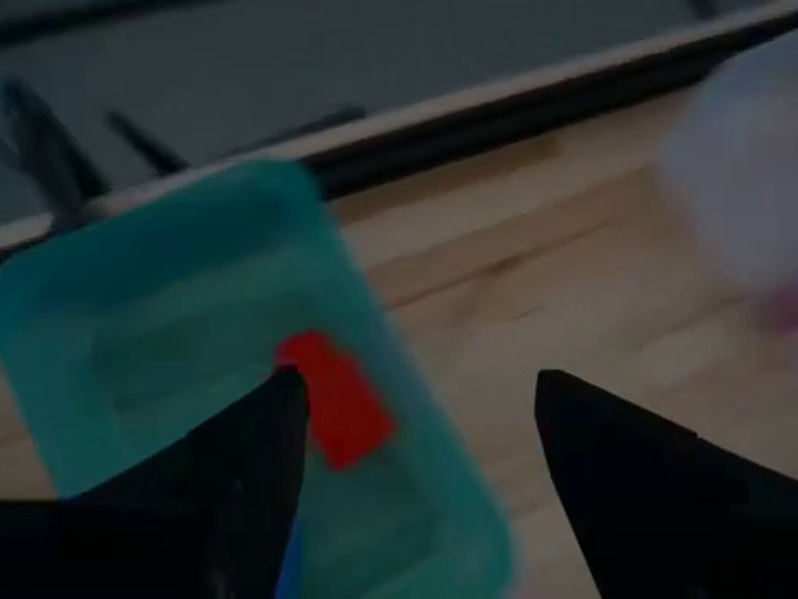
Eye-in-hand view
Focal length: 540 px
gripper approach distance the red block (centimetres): 10.0
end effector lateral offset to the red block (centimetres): left 3.1
